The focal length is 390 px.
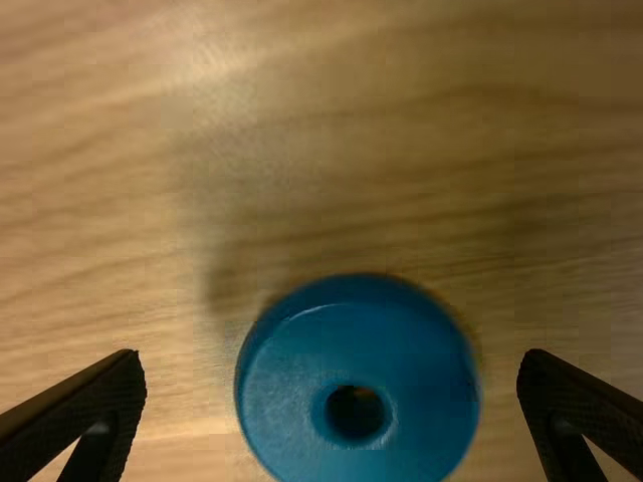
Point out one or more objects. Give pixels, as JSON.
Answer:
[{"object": "dark blue ring", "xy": [285, 412]}]

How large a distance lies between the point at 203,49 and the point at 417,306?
3.36 inches

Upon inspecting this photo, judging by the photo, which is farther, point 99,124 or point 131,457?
point 131,457

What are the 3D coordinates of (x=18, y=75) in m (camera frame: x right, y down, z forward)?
(-0.084, -0.045, 0.106)

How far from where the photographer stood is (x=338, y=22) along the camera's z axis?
9.7 cm

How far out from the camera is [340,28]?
9.7cm

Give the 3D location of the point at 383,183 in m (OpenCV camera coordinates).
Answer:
(0.016, -0.015, 0.105)

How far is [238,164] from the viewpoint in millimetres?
107

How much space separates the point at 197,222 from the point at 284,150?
0.107 feet

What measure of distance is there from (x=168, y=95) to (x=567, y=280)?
0.391 feet

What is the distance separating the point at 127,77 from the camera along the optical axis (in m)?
0.104

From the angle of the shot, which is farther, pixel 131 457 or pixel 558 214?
pixel 131 457

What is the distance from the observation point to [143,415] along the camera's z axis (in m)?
0.129

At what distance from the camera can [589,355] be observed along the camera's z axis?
4.38 inches

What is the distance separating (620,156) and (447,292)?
0.055 m

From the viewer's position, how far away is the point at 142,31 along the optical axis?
10.1 cm

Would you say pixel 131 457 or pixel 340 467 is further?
pixel 131 457

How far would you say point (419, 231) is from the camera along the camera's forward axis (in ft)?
0.352
